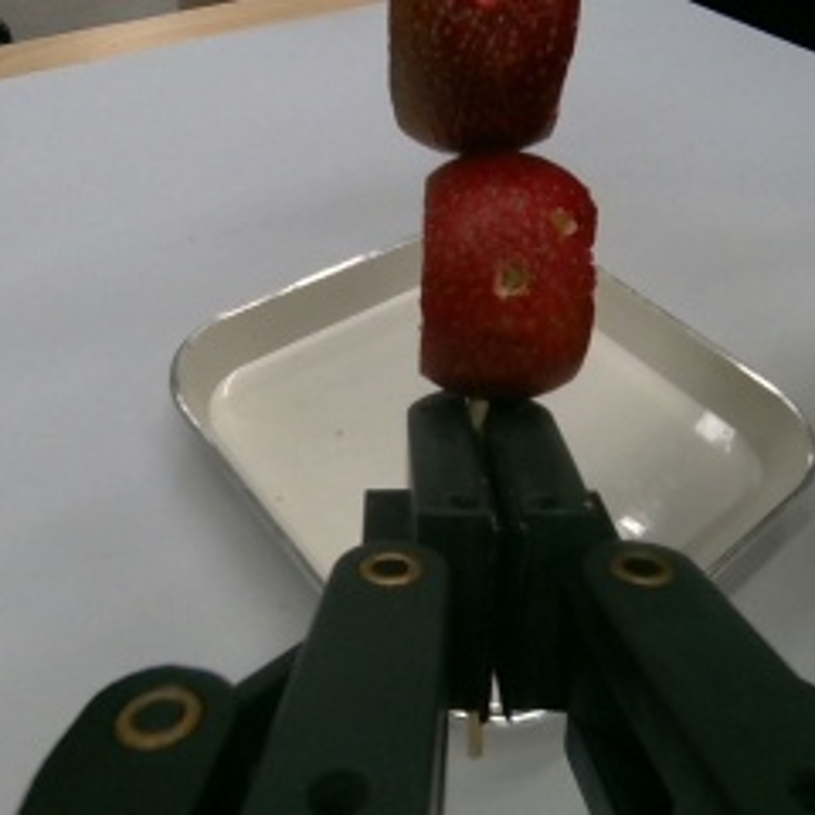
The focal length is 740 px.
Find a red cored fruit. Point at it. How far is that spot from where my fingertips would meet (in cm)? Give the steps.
Where the fingertips would meet: at (460, 456), depth ~ 11.4 cm
Red cored fruit: at (511, 219), depth ~ 8.5 cm
Ahead = object depth - fingertip depth = 8.5 - 11.4 = -2.9 cm
Right of the fingertips ~ 0.3 cm
Down from the fingertips ~ -2.9 cm
Total distance = sqrt(ahead**2 + right**2 + down**2) = sqrt((-2.9)**2 + 0.3**2 + (-2.9)**2) = 4.1 cm
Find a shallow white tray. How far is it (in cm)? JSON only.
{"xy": [300, 382], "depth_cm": 23.7}
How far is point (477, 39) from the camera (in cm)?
8.4
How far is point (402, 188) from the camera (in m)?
0.324
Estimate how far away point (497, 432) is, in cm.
9.4
